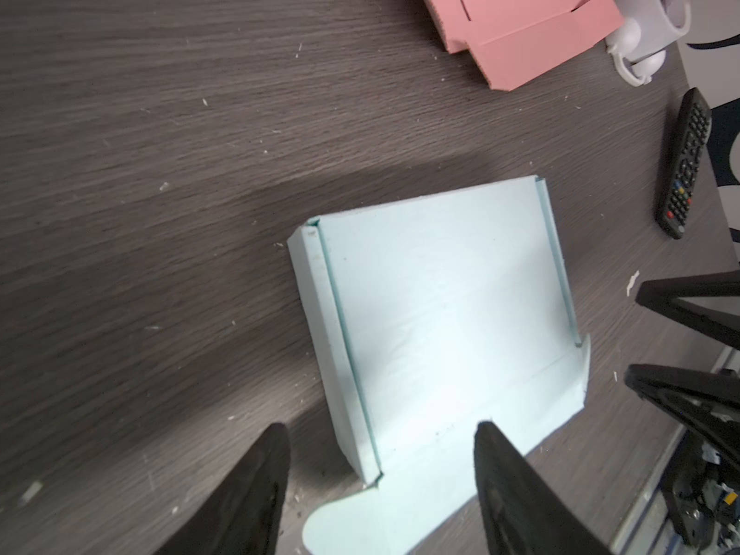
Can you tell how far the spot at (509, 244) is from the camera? 16.9 centimetres
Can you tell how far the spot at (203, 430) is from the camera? 13.9 centimetres
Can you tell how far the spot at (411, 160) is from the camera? 19.4 centimetres
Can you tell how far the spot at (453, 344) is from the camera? 14.9 centimetres
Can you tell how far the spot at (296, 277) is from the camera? 15.4 centimetres
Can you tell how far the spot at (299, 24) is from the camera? 16.7 centimetres
